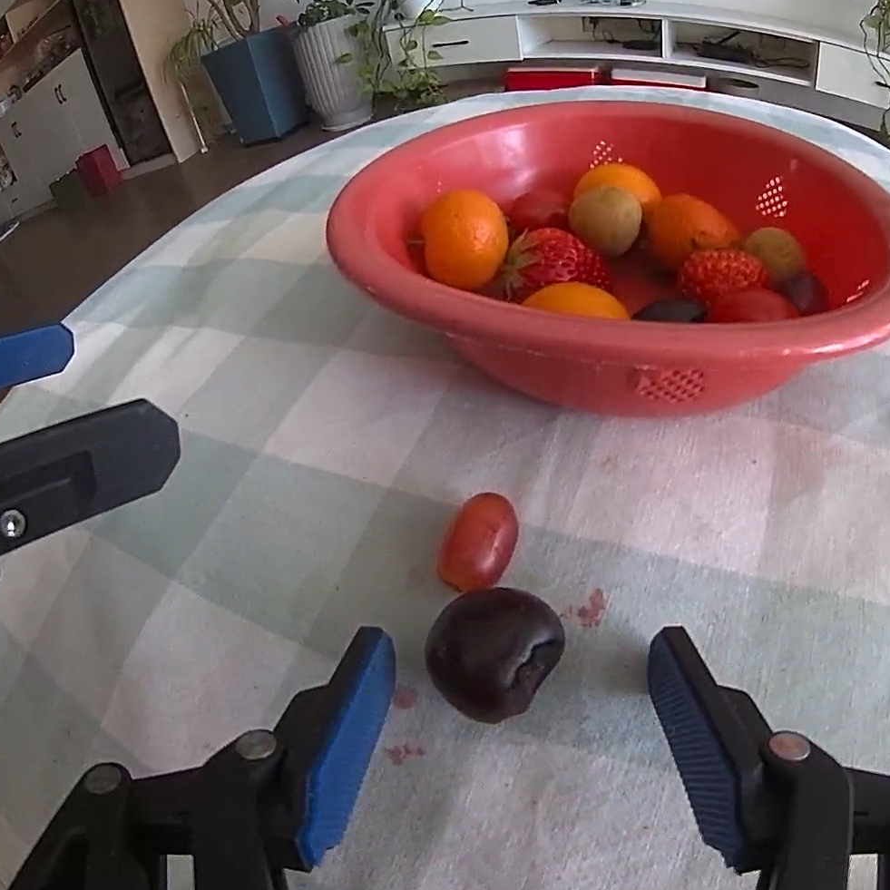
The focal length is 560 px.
**Question:** For the small red oblong tomato at column 477, row 549 to reach the small red oval tomato at column 749, row 303, which vertical direction in the image does it need to move?
**Answer:** up

**Question:** Horizontally in the photo, is the path from the small red oval tomato at column 749, row 303 to the small red oblong tomato at column 477, row 549 to the right or to the left?
**Answer:** left

**Question:** Pretend the robot grabs the red plastic colander bowl at column 865, row 246 and brings it to the small red oblong tomato at column 477, row 549. Does the gripper carry it left or right in the frame?
**Answer:** left

**Question:** Up or down in the image: which way must the small red oblong tomato at column 477, row 549 move to reach the red plastic colander bowl at column 865, row 246?
**Answer:** up

**Question:** Do you think the small red oblong tomato at column 477, row 549 is narrow enough for the gripper fingers if they open to 0.03 m? Yes or no?
**Answer:** yes

